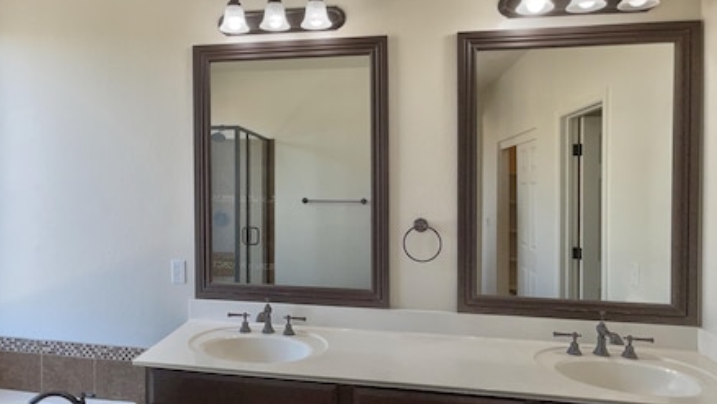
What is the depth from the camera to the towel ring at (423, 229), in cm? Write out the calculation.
Opposite edges: (422, 217), (422, 264)
Real size parallel to the image plane ≈ 20.0 cm
Apparent size = 264 − 217 = 47 px
Focal length ≈ 550 px
Depth = focal length × real size / apparent size = 550 × 20.0 / 47 = 234.0 cm
